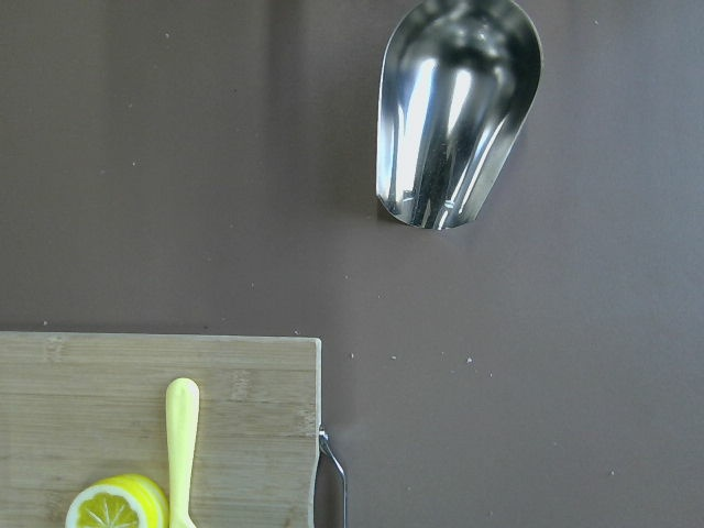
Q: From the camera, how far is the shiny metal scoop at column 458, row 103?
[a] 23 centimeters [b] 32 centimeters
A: b
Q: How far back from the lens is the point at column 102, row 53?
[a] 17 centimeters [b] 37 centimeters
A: b
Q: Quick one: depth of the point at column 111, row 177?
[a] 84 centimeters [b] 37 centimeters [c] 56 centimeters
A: b
